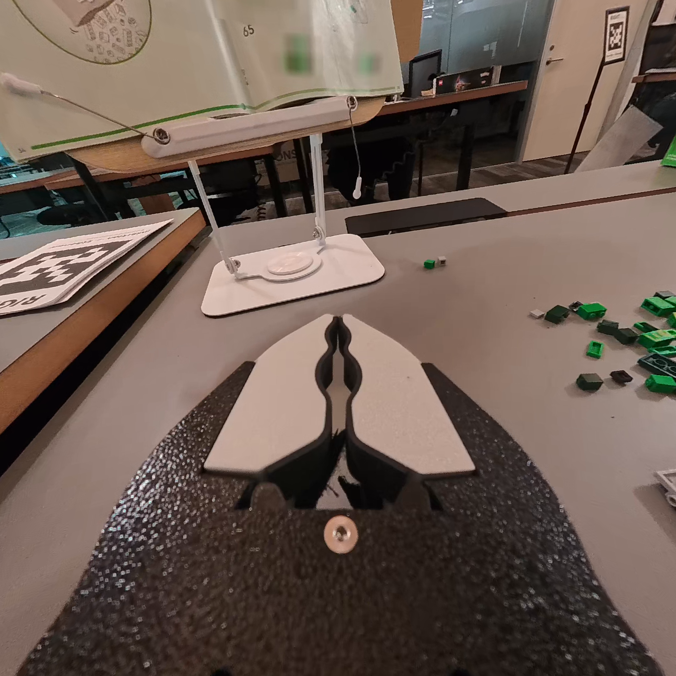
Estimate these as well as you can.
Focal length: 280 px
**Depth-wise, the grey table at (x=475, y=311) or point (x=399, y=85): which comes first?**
The grey table at (x=475, y=311).

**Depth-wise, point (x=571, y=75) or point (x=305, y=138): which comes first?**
Point (x=305, y=138).

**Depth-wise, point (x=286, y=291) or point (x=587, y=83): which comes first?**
Point (x=286, y=291).

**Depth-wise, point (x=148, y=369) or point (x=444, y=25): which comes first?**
Point (x=148, y=369).

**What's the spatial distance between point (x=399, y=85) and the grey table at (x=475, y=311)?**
0.284 metres.

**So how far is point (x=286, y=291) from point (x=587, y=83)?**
4.707 metres.

